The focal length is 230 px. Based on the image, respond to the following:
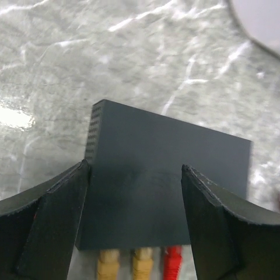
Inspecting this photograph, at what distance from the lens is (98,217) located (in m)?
0.148

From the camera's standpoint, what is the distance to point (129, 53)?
193mm

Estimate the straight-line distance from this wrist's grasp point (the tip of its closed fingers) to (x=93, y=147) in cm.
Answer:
3.1

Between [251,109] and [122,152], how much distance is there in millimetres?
185

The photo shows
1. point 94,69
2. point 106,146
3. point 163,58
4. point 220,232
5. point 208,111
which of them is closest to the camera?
point 220,232

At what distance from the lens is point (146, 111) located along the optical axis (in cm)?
16.9

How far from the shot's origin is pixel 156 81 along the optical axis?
0.204m

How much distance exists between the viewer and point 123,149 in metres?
0.159

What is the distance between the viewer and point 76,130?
0.554 ft

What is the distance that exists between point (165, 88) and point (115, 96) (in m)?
0.051

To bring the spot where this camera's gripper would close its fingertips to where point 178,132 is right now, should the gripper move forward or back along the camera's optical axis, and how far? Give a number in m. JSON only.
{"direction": "forward", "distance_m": 0.033}

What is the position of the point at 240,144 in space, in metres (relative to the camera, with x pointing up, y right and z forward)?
(-0.005, 0.096, 0.217)

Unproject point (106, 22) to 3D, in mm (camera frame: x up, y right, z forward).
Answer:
(95, -27, 184)

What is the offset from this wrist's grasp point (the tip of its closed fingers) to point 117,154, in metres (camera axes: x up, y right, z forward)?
(0.009, -0.012, 0.007)

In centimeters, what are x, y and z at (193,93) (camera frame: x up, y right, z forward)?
(4.6, 5.3, 22.5)

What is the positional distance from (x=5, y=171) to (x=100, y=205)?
64 millimetres

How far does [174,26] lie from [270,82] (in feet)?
0.509

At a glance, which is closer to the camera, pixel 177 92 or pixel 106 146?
pixel 106 146

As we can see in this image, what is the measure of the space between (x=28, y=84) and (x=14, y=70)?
0.012 m

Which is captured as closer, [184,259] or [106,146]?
[106,146]

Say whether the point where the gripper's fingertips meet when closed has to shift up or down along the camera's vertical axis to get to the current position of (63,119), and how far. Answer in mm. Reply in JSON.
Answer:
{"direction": "up", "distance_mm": 33}

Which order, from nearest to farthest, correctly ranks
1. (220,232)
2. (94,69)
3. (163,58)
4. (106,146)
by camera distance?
1. (220,232)
2. (106,146)
3. (94,69)
4. (163,58)

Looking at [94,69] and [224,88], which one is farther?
[224,88]

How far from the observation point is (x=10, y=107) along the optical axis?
14.9 cm

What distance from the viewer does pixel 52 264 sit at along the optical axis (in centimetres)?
9.4

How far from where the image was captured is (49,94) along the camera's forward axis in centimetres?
16.1

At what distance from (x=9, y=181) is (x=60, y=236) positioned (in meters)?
0.069
